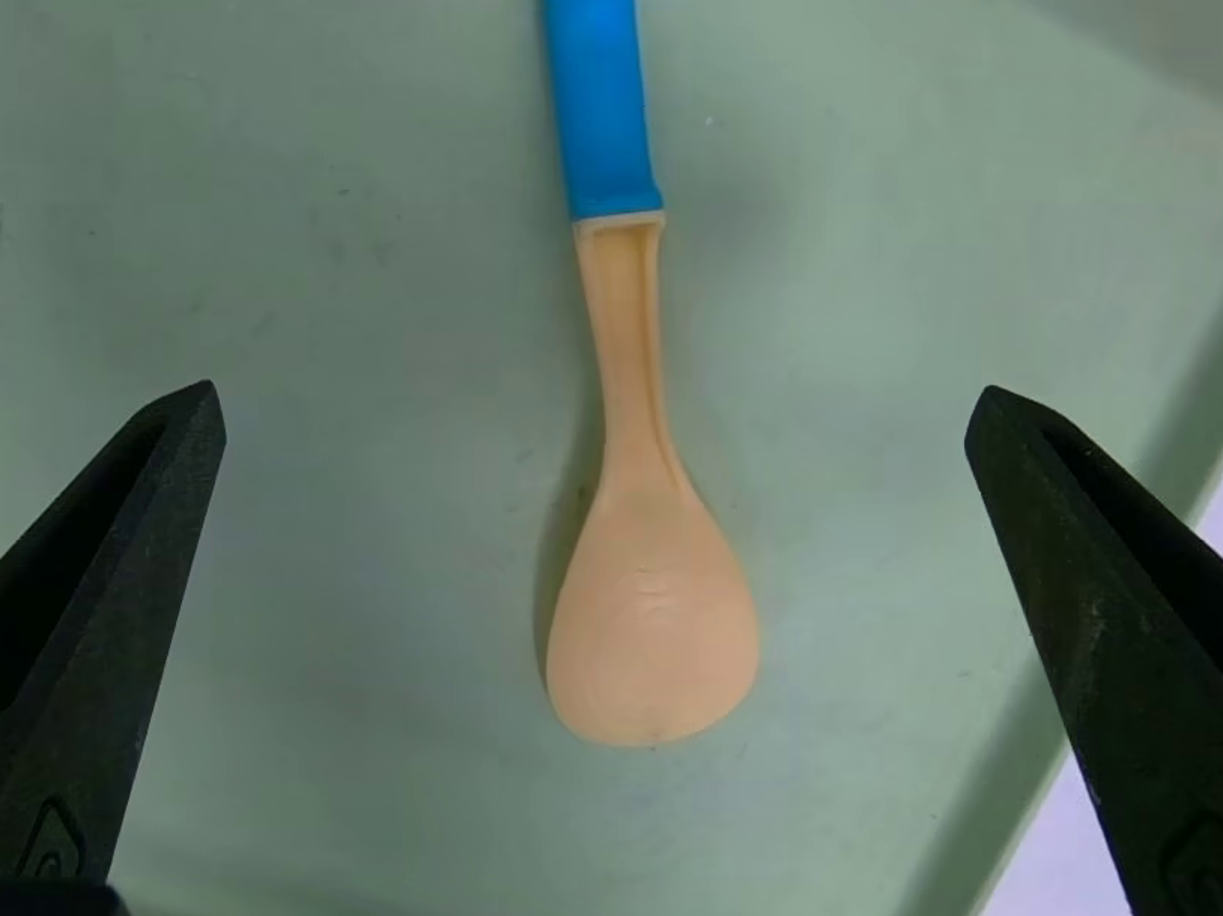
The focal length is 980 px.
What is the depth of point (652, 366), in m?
0.167
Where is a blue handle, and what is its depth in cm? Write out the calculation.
Position in the image: (596, 32)
Edge pixels: (549, 68), (639, 57)
Apparent size = sqrt((639 - 549)**2 + (68 - 57)**2) = 91 px
Actual size ~ 1.4 cm
Depth = focal length * actual size / apparent size = 980 * 1.4 / 91 = 15.1 cm
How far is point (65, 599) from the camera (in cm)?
8.6
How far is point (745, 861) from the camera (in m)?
0.203
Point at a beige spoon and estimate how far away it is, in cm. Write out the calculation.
Position in the image: (656, 626)
Edge pixels: (652, 212), (652, 743)
Apparent size = 743 - 212 = 531 px
Actual size ~ 10.1 cm
Depth = focal length * actual size / apparent size = 980 * 10.1 / 531 = 18.6 cm
